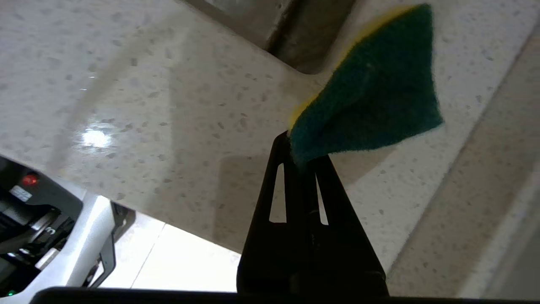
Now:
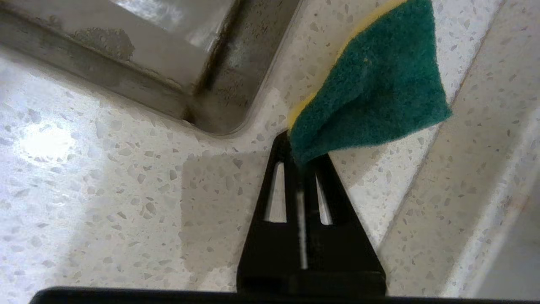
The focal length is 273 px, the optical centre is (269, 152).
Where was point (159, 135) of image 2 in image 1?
[257, 62]
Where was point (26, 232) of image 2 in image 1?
[151, 127]
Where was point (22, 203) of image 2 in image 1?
[153, 103]
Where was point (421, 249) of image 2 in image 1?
[477, 193]
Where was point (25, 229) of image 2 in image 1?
[151, 125]
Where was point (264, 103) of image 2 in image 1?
[342, 47]
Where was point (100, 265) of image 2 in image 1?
[198, 166]
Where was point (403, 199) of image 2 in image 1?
[458, 154]
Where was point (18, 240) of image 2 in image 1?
[145, 132]
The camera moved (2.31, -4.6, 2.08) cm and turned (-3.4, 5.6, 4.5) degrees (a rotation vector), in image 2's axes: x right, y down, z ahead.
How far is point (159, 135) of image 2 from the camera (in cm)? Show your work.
Match in image 1: (257, 62)
Lens distortion: small
Without the rotation = (257, 62) rotated by (3.4, -5.6, -4.5) degrees = (222, 45)
Parallax in y = 45 - 135 = -90 px
Pixels from centre = 45 - 152 = -107 px
Depth = (focal length * move down - pixels from centre * move ahead) / parallax = (273 * (-4.6) - (-107) * 2.08) / (-90) = (-1255.8 - (-222.56)) / (-90) = -1033.24 / (-90) = 11.5 cm
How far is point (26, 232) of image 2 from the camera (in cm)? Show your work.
Match in image 1: (151, 127)
Lens distortion: small
Without the rotation = (151, 127) rotated by (3.4, -5.6, -4.5) degrees = (115, 120)
Parallax in y = 120 - 232 = -112 px
Pixels from centre = 120 - 152 = -32 px
Depth = (focal length * move down - pixels from centre * move ahead) / parallax = (273 * (-4.6) - (-32) * 2.08) / (-112) = (-1255.8 - (-66.56)) / (-112) = -1189.24 / (-112) = 10.6 cm
